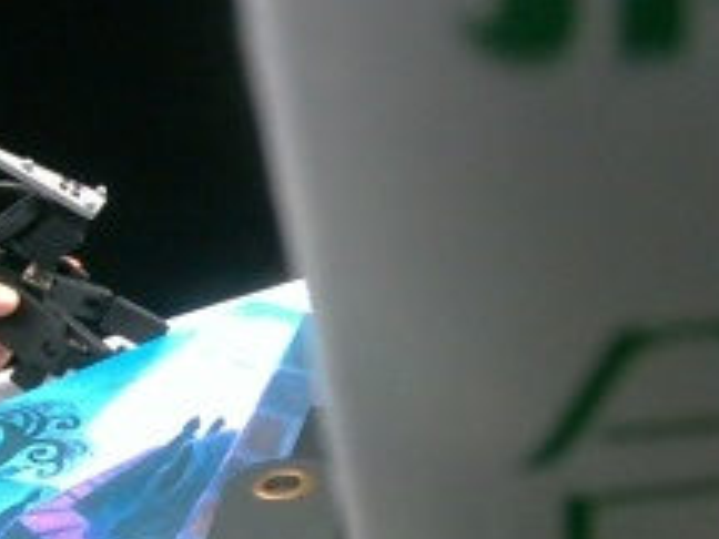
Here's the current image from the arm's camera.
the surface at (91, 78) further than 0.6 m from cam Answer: yes
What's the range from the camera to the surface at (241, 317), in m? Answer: 0.440 m
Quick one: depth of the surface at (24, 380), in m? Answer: 0.434 m
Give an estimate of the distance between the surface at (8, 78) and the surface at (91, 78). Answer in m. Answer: 0.112 m
